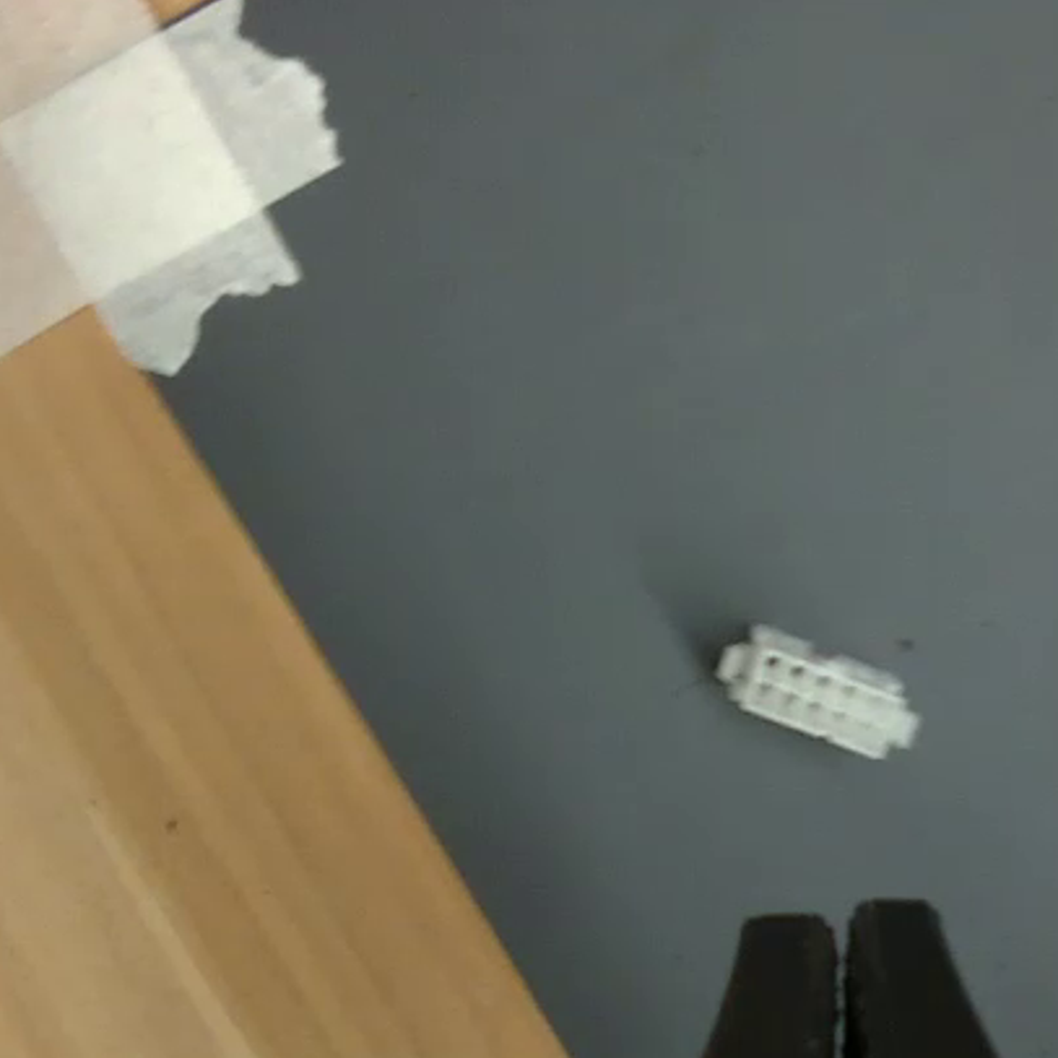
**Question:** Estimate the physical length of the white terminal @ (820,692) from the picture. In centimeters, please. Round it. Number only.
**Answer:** 3

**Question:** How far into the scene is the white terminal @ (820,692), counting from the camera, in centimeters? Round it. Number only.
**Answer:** 24

